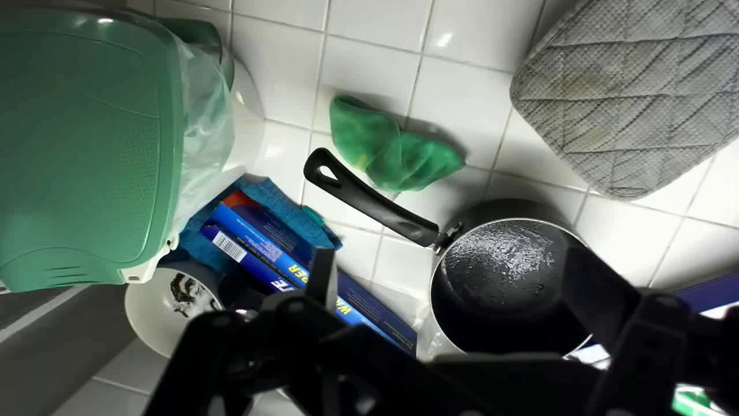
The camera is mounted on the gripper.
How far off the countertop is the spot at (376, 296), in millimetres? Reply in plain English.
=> Measured up from the countertop, the spot at (376, 296) is at 0mm.
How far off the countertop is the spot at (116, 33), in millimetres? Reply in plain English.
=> Measured up from the countertop, the spot at (116, 33) is at 219mm.
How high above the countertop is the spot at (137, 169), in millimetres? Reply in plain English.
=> Relative to the countertop, the height of the spot at (137, 169) is 234mm.
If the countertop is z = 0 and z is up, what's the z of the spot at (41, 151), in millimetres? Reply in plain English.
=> Relative to the countertop, the height of the spot at (41, 151) is 240mm.
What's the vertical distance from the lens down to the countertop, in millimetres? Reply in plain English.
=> The camera is 504mm above the countertop.
